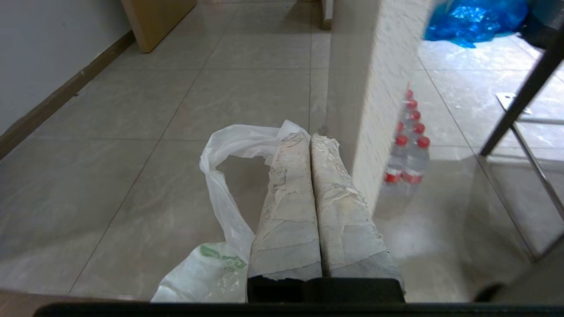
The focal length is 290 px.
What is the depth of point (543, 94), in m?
1.292
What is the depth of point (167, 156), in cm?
109.6
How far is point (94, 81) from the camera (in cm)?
155.7
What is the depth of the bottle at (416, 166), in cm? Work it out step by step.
True size ~ 6.1 cm
Endpoints: (405, 164), (426, 168)
Apparent size = sqrt((426 - 405)**2 + (168 - 164)**2) = 21 px
Distance from the camera = focal length * true size / apparent size = 290 * 6.1 / 21 = 84.2 cm
